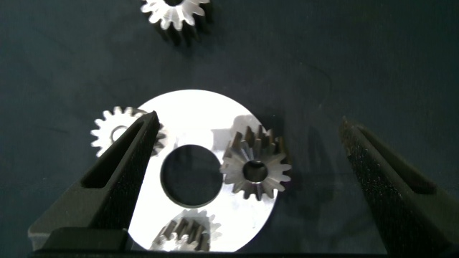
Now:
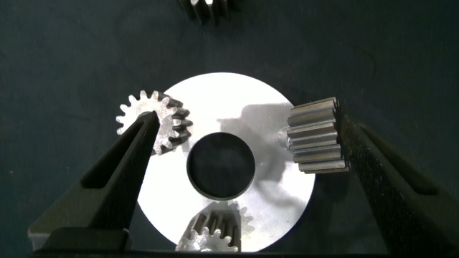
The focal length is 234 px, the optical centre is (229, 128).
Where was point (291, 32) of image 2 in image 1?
[256, 54]
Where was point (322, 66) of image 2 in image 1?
[284, 84]
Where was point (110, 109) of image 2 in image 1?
[87, 122]
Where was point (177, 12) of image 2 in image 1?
[152, 34]
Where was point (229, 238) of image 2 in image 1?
[196, 243]
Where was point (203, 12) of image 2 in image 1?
[174, 35]
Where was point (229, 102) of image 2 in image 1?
[198, 117]
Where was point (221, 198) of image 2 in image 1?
[191, 206]
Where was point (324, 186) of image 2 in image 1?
[287, 194]
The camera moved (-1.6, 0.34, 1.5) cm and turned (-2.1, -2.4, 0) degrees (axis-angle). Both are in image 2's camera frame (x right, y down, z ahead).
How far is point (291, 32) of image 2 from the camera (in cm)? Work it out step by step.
In image 1: (256, 54)
Lens distortion: small
Corrected for the turn = (256, 54) rotated by (2.1, 2.4, 0) degrees = (266, 44)
Disparity in x = 266 − 291 = -25 px
Pixels from centre = 266 − 229 = 37 px
Depth = (focal length × move right − pixels from centre × move ahead) / disparity = (234 × (-1.6) − 37 × 1.5) / (-25) = (-374.4 − 55.5) / (-25) = -429.9 / (-25) = 17.2 cm
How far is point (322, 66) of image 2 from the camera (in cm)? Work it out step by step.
In image 1: (284, 84)
Lens distortion: small
Corrected for the turn = (284, 84) rotated by (2.1, 2.4, 0) degrees = (295, 75)
Disparity in x = 295 − 322 = -27 px
Pixels from centre = 295 − 229 = 66 px
Depth = (focal length × move right − pixels from centre × move ahead) / disparity = (234 × (-1.6) − 66 × 1.5) / (-27) = (-374.4 − 99) / (-27) = -473.4 / (-27) = 17.5 cm
